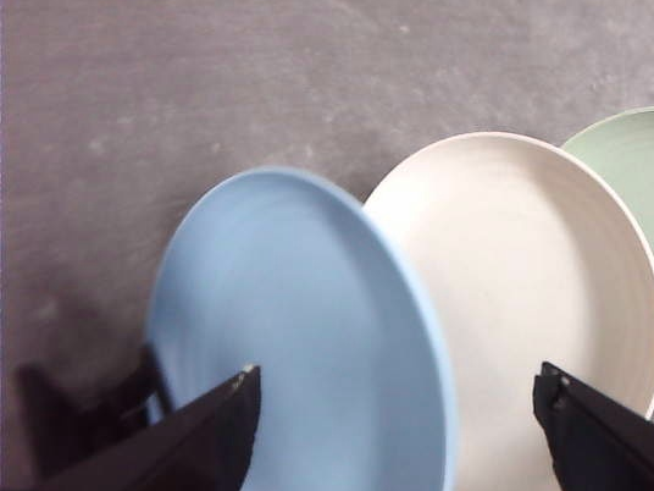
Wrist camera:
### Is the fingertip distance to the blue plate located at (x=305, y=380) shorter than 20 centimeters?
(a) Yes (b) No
a

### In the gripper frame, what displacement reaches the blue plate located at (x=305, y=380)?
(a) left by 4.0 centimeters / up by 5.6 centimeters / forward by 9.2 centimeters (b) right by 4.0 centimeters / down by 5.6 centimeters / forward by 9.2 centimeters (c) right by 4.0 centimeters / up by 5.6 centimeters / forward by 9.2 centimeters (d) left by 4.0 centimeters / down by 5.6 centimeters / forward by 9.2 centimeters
d

